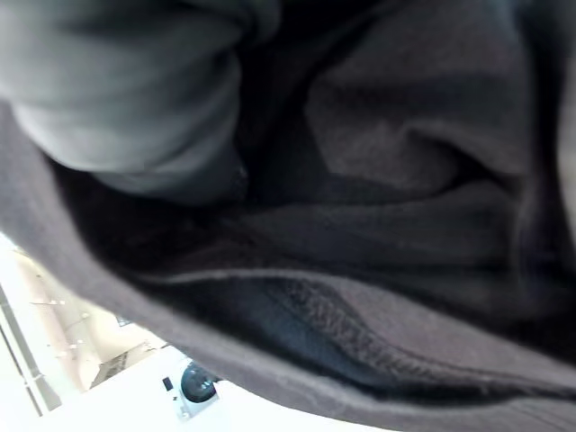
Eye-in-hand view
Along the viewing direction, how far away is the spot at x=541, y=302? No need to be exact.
6 centimetres
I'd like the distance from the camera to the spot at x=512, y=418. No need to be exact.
6 centimetres
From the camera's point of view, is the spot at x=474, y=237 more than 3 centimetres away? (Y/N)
Y
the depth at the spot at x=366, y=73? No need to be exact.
6 centimetres
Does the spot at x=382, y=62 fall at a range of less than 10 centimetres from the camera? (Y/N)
Y
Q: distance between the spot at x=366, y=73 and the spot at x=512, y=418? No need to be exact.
9 centimetres
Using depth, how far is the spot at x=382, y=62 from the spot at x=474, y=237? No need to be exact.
5 centimetres
